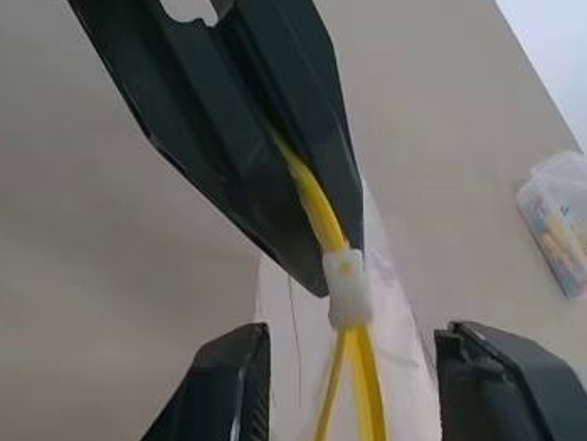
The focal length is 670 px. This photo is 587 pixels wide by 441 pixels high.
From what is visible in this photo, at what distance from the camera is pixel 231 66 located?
0.11 metres

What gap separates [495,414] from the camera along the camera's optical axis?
6.9 centimetres

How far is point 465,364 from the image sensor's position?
8.0cm

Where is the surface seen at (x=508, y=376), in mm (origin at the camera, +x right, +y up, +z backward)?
(24, -18, -73)

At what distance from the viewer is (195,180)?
0.11 meters

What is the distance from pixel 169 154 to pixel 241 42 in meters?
0.02

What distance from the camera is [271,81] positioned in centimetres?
10.7

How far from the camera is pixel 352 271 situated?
10.6 centimetres

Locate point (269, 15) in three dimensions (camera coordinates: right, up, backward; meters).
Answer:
(-0.004, 0.032, -0.107)

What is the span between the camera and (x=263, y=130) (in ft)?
0.35

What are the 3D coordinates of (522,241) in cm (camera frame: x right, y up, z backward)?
(14.8, -1.4, -42.5)

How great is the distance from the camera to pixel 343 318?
10.5 centimetres

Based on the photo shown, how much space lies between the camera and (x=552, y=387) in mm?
69
